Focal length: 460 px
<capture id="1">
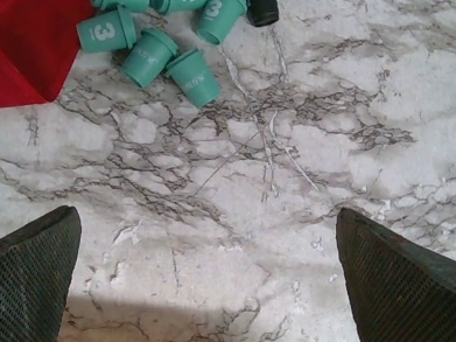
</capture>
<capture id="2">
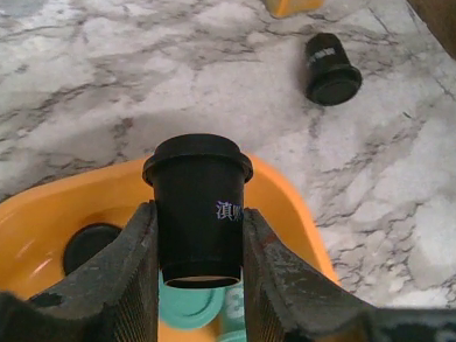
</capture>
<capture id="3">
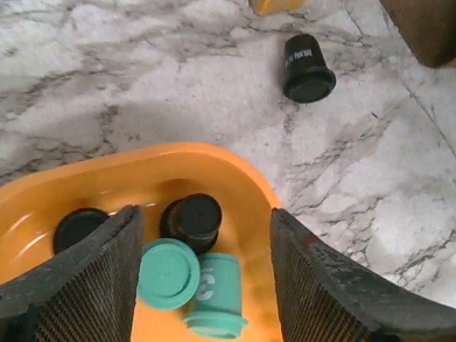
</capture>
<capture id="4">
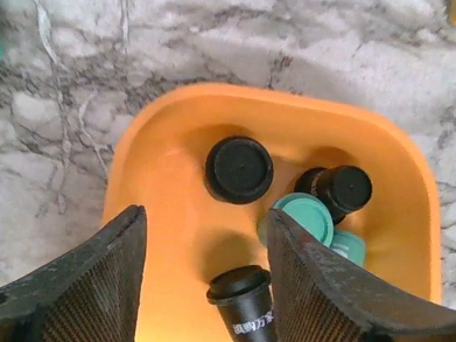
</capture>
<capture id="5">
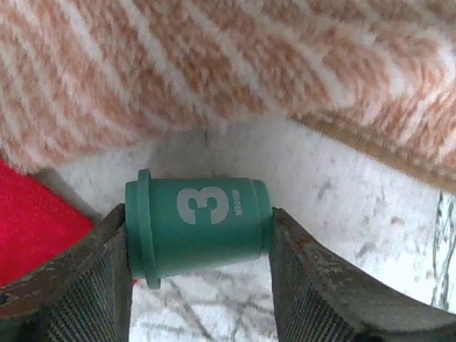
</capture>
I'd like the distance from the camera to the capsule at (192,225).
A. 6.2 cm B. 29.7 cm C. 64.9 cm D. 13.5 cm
D. 13.5 cm
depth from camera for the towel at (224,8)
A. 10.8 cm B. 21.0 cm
A. 10.8 cm
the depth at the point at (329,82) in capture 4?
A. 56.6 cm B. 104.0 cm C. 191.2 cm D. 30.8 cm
D. 30.8 cm
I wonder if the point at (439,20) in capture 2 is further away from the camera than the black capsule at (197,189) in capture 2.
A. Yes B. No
A. Yes
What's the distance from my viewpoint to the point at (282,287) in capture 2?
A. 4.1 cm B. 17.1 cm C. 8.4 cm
C. 8.4 cm
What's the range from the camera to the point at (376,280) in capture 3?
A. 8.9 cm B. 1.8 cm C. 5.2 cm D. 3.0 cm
A. 8.9 cm
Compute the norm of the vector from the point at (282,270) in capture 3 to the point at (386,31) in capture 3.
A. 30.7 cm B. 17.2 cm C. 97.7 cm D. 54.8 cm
A. 30.7 cm
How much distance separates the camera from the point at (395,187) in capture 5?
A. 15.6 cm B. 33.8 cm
A. 15.6 cm
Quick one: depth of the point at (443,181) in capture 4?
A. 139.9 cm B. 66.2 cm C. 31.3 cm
C. 31.3 cm
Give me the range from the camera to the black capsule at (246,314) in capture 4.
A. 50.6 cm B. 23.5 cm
B. 23.5 cm
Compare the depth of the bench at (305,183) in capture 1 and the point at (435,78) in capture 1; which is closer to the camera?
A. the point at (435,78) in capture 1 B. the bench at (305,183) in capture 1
B. the bench at (305,183) in capture 1
